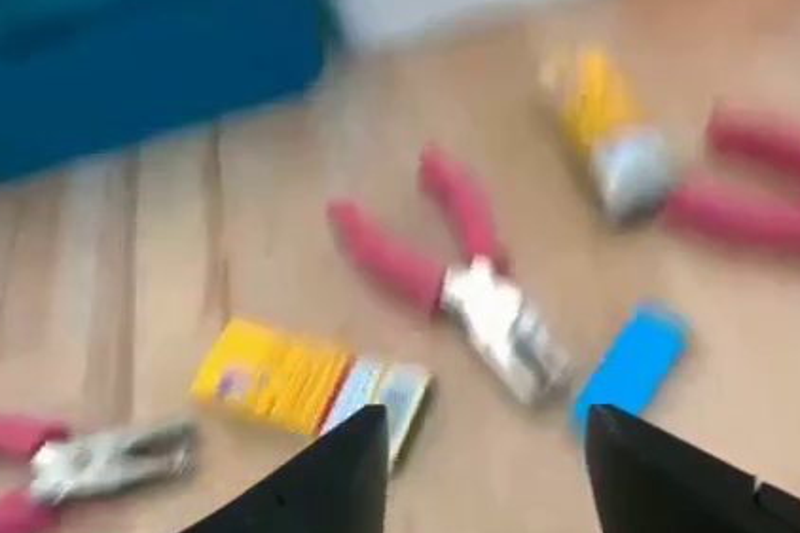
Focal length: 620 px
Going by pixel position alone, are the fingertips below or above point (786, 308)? below
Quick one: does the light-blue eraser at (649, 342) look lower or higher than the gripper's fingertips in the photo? higher
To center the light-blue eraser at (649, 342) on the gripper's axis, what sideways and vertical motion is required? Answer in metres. 0.072 m right / 0.033 m down
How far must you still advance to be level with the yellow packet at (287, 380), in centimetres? 12.7 cm
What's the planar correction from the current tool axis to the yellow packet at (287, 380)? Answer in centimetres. 6.8 cm left / 5.3 cm down
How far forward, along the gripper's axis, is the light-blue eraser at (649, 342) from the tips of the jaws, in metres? 0.118 m
